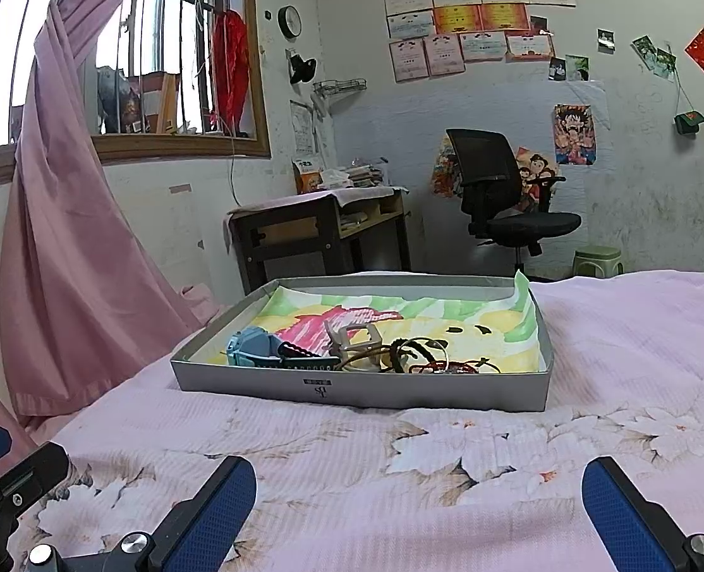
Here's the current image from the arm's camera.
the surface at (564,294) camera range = 0.50 m.
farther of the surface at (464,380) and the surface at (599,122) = The surface at (599,122).
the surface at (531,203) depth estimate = 2.04 m.
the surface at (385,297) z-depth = 0.53 m.
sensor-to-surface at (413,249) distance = 2.34 m.
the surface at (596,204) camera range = 1.91 m.
